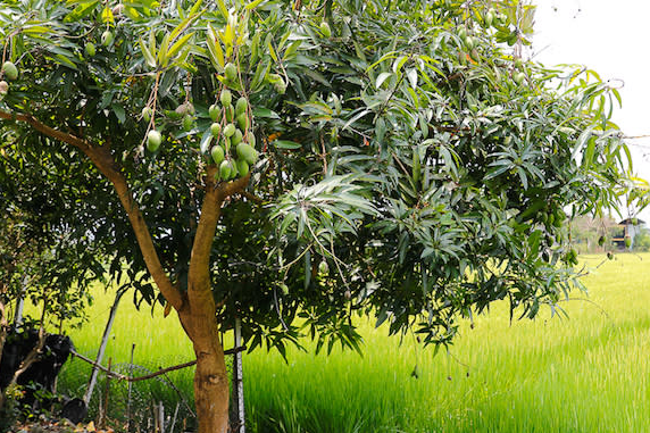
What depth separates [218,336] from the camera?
3.42 meters

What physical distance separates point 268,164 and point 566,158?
3.73 ft

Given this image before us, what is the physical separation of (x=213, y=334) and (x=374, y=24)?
169 cm

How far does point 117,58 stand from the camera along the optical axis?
2.19 metres

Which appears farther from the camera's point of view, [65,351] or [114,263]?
[65,351]

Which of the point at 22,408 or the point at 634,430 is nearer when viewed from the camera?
the point at 634,430

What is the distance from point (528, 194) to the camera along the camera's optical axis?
2.47 metres

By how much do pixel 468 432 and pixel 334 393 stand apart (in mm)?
1015

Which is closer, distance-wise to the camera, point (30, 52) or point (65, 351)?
point (30, 52)

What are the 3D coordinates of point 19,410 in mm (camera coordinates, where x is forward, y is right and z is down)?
(4702, -2032, 1295)

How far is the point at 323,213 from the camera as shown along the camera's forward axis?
1.83 m

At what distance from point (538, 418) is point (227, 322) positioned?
70.6 inches

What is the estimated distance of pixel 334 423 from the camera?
159 inches

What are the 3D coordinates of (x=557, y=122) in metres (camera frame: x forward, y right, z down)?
(2.33, 0.86, -0.35)

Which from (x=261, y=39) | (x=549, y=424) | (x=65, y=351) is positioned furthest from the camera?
(x=65, y=351)

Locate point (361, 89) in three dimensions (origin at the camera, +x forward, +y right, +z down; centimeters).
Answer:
(217, 12, -43)

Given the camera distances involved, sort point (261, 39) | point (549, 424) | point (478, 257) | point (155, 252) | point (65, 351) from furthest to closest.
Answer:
point (65, 351) > point (549, 424) > point (155, 252) > point (478, 257) > point (261, 39)

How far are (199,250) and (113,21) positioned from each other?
110 centimetres

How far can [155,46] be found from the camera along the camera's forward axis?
5.47ft

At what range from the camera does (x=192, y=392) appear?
494 cm

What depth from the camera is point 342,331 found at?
3346 mm

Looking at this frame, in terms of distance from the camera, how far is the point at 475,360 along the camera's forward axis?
523 centimetres

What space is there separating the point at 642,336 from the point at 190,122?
6.28m
